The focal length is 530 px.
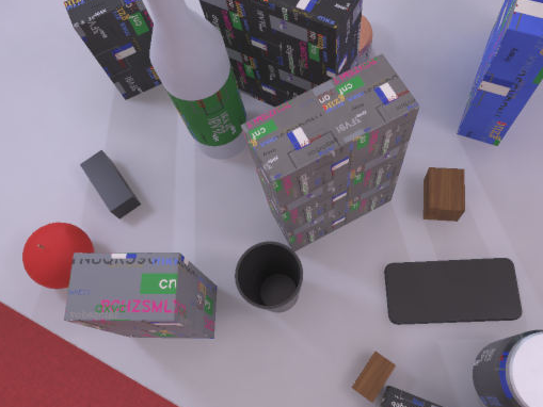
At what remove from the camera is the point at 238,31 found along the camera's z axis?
23.05 inches

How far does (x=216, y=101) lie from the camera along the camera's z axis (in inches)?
22.42

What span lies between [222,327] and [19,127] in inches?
16.12

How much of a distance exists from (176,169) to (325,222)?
223mm

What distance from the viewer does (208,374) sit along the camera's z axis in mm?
607

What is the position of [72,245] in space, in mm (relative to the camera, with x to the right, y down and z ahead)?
(-229, 48, 610)

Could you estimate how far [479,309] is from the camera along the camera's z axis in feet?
1.933

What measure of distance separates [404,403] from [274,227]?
0.822 feet

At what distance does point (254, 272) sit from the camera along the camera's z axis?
58.9cm

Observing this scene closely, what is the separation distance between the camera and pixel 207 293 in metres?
0.589

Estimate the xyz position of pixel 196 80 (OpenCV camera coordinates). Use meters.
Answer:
(-0.074, -0.122, 0.523)

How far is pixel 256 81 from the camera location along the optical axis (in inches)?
26.47

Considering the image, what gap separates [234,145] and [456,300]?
32.5cm

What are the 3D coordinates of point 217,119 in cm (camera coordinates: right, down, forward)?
(-6.2, -9.5, 60.1)

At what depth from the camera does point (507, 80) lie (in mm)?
539

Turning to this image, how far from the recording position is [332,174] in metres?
0.474

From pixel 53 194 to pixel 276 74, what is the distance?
0.337 m

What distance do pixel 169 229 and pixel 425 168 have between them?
1.089ft
